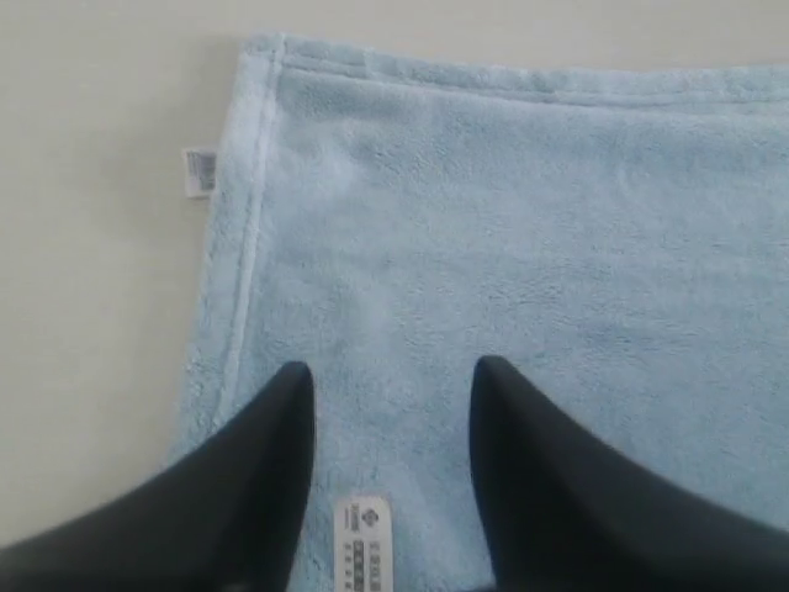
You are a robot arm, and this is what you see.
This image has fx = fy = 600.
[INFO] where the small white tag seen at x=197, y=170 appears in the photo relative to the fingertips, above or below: above
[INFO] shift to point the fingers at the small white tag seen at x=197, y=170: left by 0.099 m, up by 0.011 m
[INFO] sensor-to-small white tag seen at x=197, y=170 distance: 0.304 m
